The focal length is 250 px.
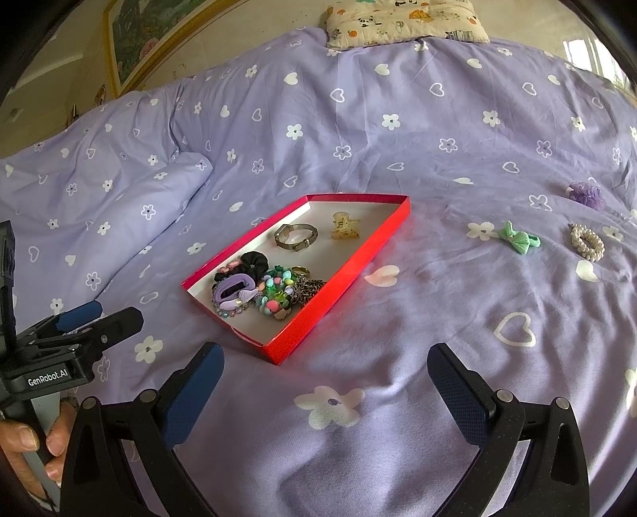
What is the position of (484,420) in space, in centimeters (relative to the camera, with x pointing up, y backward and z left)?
(-4.7, -5.4, -5.1)

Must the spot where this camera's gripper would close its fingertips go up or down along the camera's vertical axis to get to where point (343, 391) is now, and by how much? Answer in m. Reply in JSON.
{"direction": "down", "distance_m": 0.042}

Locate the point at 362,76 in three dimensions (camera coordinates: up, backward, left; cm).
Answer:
(47.6, -44.9, -9.4)

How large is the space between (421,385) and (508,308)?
0.352ft

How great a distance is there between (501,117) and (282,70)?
0.548 meters

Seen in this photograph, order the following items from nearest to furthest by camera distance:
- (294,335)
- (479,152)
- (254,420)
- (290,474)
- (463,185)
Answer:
(290,474) → (254,420) → (294,335) → (463,185) → (479,152)

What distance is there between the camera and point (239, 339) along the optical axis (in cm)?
22.8

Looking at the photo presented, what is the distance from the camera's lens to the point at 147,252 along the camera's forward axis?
0.509 meters

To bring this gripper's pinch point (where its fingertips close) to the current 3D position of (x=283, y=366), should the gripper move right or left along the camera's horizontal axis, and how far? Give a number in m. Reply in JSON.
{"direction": "left", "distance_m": 0.033}

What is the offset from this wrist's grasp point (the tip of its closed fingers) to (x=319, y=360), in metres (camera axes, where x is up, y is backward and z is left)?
(-0.031, -0.052, 0.004)

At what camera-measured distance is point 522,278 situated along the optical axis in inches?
7.09

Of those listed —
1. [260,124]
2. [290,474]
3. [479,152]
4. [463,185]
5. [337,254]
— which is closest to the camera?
[290,474]

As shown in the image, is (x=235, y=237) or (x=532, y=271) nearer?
(x=532, y=271)

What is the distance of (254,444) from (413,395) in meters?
0.100

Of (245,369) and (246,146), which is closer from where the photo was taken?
(245,369)

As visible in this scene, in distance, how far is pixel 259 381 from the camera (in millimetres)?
157

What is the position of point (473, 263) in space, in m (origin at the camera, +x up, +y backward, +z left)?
(0.010, -0.218, -0.154)

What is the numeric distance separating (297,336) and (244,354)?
0.051 m

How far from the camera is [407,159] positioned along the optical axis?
0.453 metres

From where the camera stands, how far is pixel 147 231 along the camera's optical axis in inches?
21.17

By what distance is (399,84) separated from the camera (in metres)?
0.434

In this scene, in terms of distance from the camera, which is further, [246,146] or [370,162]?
[246,146]

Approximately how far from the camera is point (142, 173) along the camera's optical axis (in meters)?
0.656

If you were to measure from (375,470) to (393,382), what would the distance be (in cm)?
6.2

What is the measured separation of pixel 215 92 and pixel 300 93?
1.033 ft

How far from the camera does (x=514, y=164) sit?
34.6 centimetres

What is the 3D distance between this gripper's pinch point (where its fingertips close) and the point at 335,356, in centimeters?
5.8
